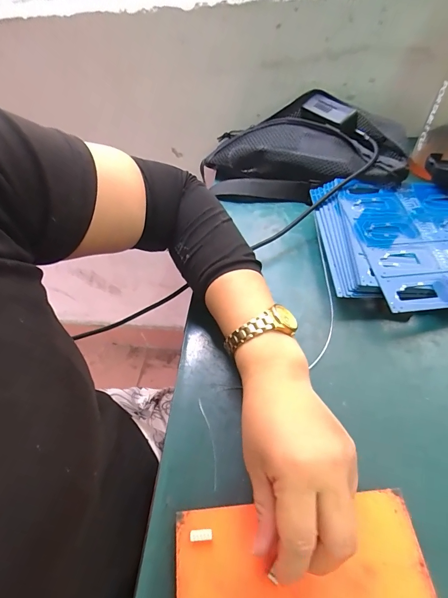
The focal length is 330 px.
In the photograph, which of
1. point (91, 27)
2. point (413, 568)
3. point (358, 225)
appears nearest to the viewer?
point (413, 568)

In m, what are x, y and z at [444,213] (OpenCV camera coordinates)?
(0.257, -0.100, 0.383)

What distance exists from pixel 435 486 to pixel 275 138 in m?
0.439

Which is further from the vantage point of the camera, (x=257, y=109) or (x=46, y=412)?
(x=257, y=109)

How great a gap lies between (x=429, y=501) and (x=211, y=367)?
20.6 cm

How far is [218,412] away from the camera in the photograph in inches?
11.89

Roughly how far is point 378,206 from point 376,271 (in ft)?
0.339

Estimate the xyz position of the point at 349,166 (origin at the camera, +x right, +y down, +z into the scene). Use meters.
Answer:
(0.157, -0.166, 0.411)

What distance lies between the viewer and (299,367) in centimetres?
25.3

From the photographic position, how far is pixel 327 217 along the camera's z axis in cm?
39.1

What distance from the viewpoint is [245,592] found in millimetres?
214

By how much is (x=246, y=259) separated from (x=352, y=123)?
0.280 m

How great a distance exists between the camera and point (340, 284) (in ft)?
1.095

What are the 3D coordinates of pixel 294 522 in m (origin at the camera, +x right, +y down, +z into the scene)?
(0.039, 0.124, 0.183)

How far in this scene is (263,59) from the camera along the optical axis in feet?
1.620

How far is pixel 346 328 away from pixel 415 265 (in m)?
0.095

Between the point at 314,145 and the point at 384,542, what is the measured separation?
0.433 m

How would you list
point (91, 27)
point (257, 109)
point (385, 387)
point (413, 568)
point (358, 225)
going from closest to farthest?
point (413, 568) → point (385, 387) → point (358, 225) → point (91, 27) → point (257, 109)

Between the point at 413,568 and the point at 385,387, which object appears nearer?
the point at 413,568

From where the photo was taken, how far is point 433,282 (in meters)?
0.327

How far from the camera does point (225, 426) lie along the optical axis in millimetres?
294

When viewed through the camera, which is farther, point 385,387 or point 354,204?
point 354,204

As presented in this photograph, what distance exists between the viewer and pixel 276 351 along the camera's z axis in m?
0.251
